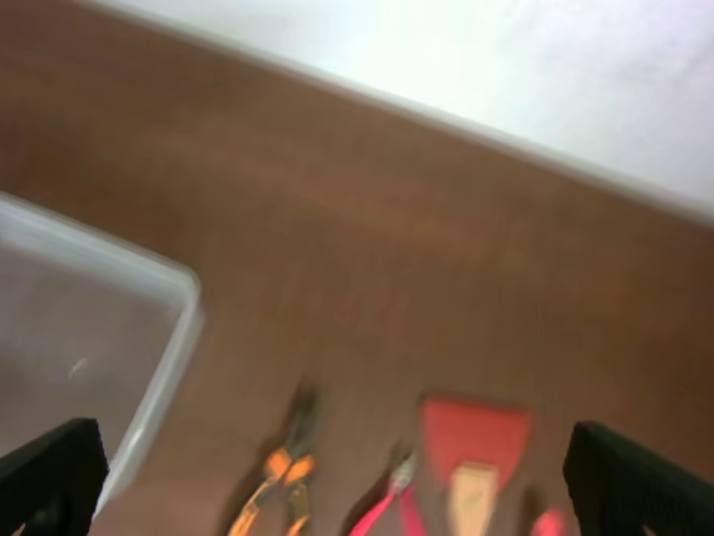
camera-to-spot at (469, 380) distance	457mm.
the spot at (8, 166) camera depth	464mm.
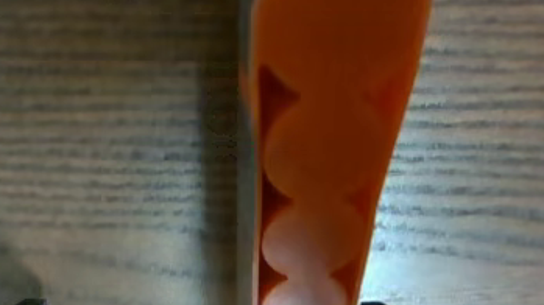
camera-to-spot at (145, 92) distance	76mm.
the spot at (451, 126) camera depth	93mm.
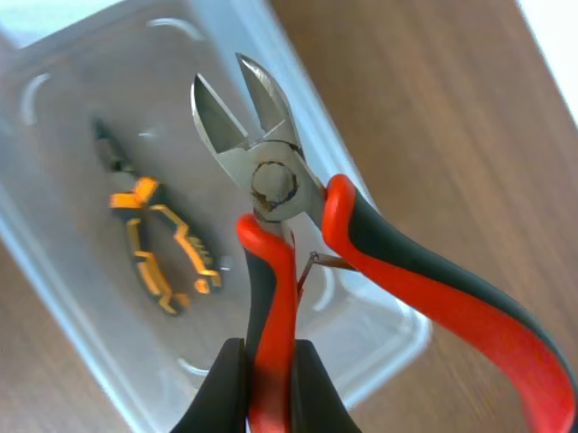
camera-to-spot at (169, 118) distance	314mm.
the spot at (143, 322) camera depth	310mm.
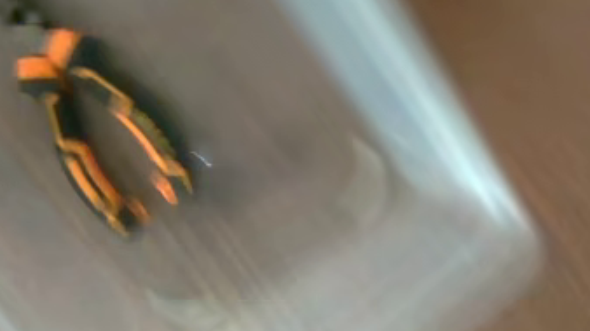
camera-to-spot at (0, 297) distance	297mm.
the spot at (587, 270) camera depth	333mm.
